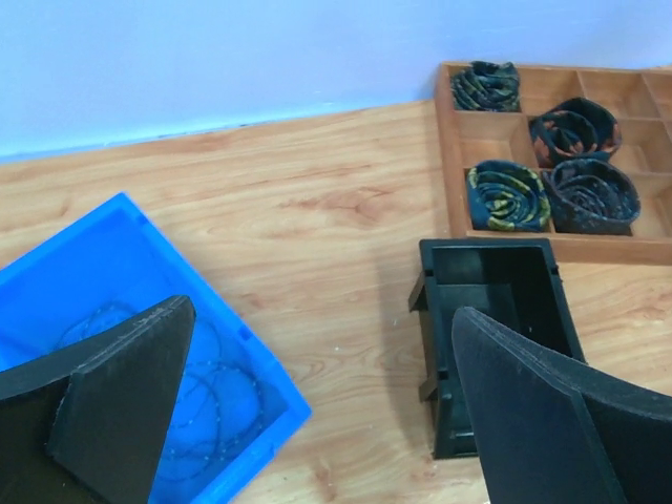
For the fingers to line up with the black box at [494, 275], the hand should shift 7in to the right.
Relative to the camera, the black box sits at a depth of 18in.
